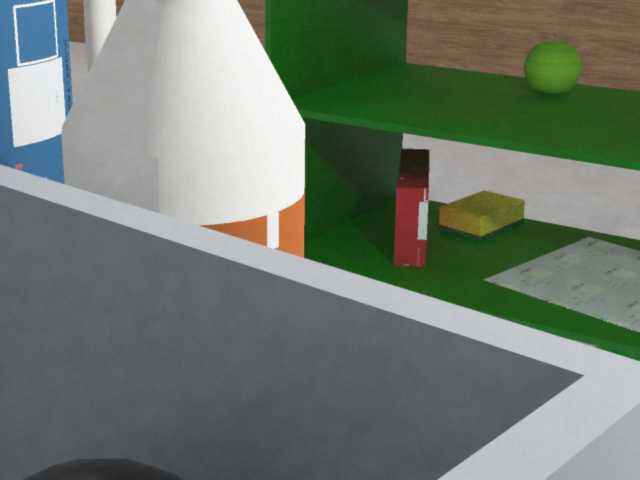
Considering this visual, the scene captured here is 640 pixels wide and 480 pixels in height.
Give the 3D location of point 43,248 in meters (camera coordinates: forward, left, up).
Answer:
(0.243, 0.060, -0.002)

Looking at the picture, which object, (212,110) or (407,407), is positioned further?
(212,110)

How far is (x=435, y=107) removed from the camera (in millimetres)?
1218

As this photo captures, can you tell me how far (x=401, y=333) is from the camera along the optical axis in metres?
0.183

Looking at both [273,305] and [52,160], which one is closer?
[273,305]

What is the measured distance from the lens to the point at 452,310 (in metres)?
0.185

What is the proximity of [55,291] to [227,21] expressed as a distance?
0.082 m

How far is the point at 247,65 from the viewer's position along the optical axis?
0.280 metres

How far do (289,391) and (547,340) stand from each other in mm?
52

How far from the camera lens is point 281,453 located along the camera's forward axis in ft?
0.687

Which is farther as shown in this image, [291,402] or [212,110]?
[212,110]

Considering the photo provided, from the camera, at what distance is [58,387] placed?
0.253m

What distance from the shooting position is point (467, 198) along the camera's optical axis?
4.614 feet

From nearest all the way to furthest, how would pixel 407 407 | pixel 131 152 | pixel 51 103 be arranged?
pixel 407 407
pixel 131 152
pixel 51 103

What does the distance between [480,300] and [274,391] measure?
3.229ft

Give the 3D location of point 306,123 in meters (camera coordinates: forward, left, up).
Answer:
(1.285, 0.015, 0.133)

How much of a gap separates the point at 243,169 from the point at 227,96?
18 millimetres

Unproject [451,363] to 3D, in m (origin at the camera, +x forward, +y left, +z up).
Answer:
(0.178, -0.021, -0.020)

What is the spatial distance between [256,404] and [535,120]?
996 millimetres

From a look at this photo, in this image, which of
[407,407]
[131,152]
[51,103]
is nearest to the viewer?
[407,407]

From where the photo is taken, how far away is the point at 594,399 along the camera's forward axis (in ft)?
0.510

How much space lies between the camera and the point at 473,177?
2925mm

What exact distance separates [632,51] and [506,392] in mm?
3553
